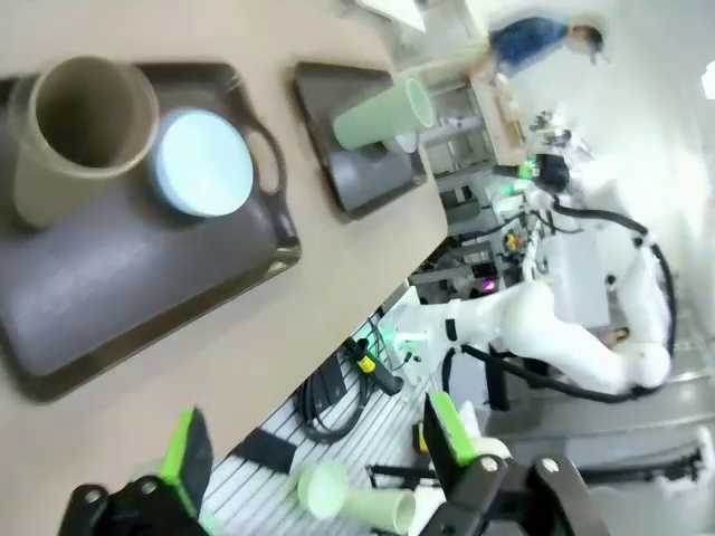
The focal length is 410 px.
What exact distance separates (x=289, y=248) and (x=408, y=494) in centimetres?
52.0

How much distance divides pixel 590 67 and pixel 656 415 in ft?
10.916

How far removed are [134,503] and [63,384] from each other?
0.257m

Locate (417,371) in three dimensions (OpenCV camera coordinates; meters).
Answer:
(0.177, 0.245, 1.020)

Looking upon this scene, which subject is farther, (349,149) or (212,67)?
(349,149)

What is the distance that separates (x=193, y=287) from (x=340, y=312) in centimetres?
26.3

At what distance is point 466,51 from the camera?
2192 millimetres

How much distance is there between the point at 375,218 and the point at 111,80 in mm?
579

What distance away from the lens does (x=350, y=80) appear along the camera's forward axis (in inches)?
29.75

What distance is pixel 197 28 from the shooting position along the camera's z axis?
455 mm

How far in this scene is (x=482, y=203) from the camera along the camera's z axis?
7.454 ft

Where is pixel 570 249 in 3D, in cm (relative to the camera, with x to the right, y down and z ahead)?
(143.1, -17.4, 235.4)

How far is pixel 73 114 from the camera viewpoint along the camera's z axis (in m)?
0.234

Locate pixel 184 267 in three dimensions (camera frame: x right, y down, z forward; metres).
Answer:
(-0.174, -0.010, 0.407)

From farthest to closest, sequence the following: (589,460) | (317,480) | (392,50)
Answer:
(392,50), (589,460), (317,480)

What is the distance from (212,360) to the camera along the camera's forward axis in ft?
1.386

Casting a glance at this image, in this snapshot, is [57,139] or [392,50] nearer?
[57,139]

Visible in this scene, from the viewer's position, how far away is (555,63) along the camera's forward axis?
3282mm

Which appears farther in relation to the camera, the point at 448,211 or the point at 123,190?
the point at 448,211

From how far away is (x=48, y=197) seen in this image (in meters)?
0.209

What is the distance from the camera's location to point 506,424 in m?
3.527

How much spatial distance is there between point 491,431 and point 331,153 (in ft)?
11.916

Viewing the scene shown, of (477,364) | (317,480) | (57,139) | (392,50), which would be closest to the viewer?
(57,139)
